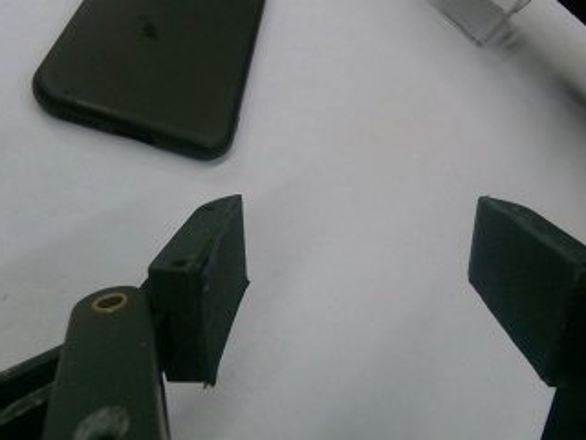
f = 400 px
[INFO] depth reading for the spot at (341,286): 17.2 cm
[INFO] depth reading for the spot at (434,259): 19.8 cm
[INFO] depth reading for the spot at (163,72): 17.8 cm
[INFO] depth reading for the spot at (295,371): 14.9 cm
[INFO] depth reading for the spot at (581,160): 29.9 cm
[INFO] depth reading for the spot at (97,189): 15.4 cm
[INFO] the spot at (290,19) depth (from camera): 24.4 cm
[INFO] spatial distance the spot at (581,160) to the spot at (290,19): 24.9 cm
